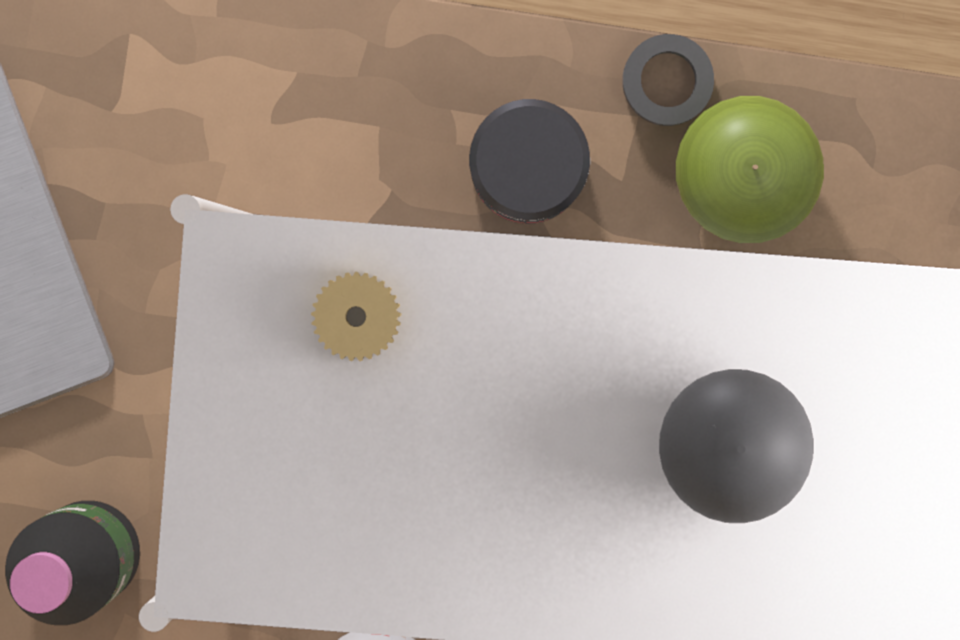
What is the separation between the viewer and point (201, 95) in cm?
215.2

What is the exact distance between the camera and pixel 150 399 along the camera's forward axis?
84.78 inches

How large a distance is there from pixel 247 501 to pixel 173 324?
1.709ft

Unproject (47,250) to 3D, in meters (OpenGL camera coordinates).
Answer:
(-0.248, 0.040, -2.141)

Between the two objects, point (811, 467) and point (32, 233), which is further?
point (32, 233)

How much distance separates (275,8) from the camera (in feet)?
7.058

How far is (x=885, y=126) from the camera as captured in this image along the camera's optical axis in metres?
2.150

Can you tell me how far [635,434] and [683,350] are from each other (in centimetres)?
4.2

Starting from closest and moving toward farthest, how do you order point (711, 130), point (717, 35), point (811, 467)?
point (811, 467) → point (711, 130) → point (717, 35)

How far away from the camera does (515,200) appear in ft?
6.659

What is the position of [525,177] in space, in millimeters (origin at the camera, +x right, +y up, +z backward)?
(25, 77, -2029)

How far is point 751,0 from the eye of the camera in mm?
3067

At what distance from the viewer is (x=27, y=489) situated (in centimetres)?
215.4

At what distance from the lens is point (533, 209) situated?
2030 mm

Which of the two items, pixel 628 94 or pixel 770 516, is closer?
pixel 770 516

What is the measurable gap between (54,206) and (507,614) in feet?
1.955

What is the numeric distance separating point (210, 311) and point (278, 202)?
0.514 meters

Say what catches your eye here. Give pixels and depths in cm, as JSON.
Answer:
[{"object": "gear", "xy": [337, 321], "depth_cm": 162.8}, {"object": "can", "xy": [529, 161], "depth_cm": 202.9}]
